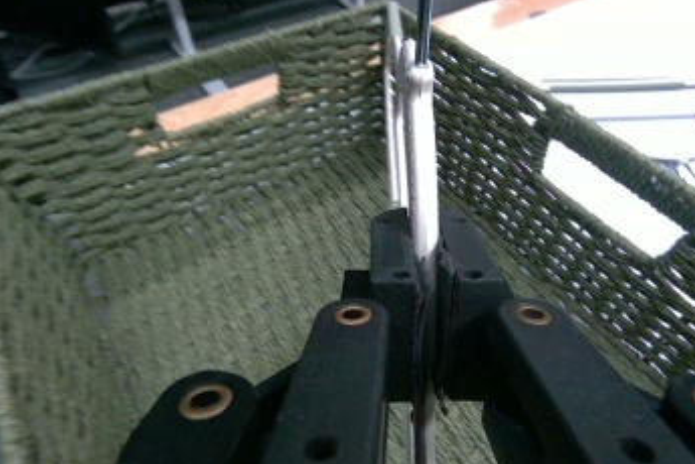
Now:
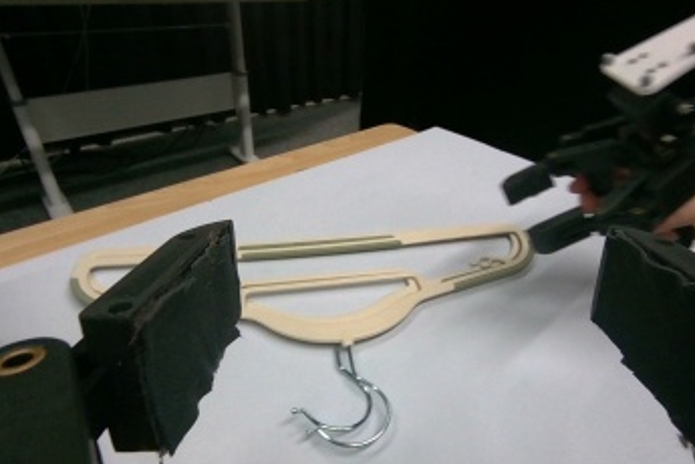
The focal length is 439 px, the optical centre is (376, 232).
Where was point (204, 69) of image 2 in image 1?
out of view
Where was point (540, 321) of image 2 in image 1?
out of view
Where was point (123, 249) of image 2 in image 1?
hidden
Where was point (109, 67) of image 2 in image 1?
out of view
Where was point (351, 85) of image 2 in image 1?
out of view
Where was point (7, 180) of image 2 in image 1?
[131, 25]
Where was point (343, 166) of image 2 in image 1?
[587, 8]
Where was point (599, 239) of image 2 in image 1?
out of view
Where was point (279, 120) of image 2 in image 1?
out of view
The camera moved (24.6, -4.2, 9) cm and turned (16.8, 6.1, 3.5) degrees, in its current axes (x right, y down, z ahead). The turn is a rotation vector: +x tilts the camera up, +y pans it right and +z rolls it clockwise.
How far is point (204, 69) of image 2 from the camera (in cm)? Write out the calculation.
In image 1: out of view, so can't triangulate
Estimated depth ≈ 207.4 cm
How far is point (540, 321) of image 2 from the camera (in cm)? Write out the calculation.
In image 1: out of view, so can't triangulate
Estimated depth ≈ 36.0 cm
